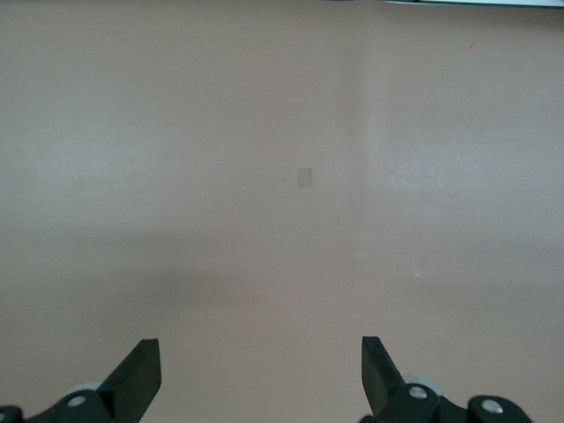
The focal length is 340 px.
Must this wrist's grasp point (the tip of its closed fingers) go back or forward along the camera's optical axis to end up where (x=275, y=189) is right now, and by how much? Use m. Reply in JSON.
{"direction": "forward", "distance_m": 0.395}

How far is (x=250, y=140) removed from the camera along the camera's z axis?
0.555 meters

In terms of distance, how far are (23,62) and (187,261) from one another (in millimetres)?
418

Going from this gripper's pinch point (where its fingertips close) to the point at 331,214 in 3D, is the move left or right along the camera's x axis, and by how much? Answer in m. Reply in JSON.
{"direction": "right", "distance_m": 0.087}

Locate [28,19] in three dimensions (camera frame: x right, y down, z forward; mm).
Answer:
(-412, -314, 547)

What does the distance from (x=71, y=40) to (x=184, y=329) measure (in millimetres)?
506

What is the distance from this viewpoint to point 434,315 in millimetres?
568

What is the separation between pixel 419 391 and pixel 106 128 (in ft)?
1.954

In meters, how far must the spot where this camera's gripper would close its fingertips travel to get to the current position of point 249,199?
0.408

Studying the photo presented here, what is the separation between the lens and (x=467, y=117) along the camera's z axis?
55.1 cm

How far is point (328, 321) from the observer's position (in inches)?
22.41

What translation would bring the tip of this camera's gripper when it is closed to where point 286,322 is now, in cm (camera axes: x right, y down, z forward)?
(1.4, 11.8, 40.6)

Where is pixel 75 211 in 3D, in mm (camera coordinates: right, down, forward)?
(-348, -7, 563)

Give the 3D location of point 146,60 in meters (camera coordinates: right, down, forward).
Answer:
(-0.224, -0.251, 0.549)

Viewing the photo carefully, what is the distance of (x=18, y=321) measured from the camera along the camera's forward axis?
0.573m

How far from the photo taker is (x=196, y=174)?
1.833ft

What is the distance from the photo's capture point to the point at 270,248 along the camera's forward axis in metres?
0.564

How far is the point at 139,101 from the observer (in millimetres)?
553

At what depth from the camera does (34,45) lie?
1.801ft

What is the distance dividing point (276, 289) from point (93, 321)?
313 millimetres

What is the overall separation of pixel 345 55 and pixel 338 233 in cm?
28.9

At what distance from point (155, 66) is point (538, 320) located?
0.758m
